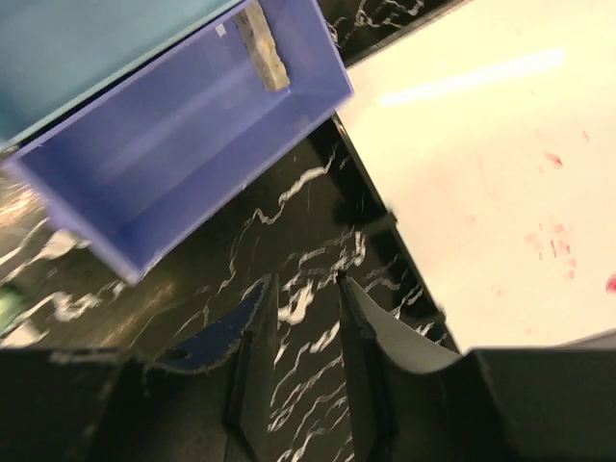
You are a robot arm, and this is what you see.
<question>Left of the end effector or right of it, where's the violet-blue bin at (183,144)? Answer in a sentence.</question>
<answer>Compared with the jaws, the violet-blue bin at (183,144) is off to the left.</answer>
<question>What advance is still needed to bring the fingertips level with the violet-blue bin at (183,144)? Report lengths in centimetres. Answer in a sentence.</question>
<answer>The forward offset of the violet-blue bin at (183,144) from the gripper's fingertips along the gripper's pointing direction is 12.5 centimetres.</answer>
